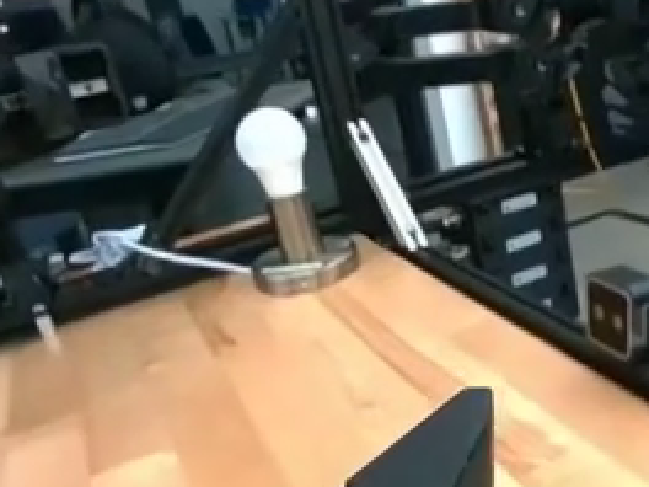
extra depth of pixel (500, 254) over pixel (288, 483):
47 cm
depth of pixel (104, 402):
56 cm
pixel (119, 242) camera depth:
79 cm
camera-to-pixel (165, 365) distance:
60 cm
pixel (1, 325) distance from lens:
73 cm
depth at pixel (379, 185):
79 cm
point-to-point distance pixel (288, 483)–pixel (1, 325):
41 cm
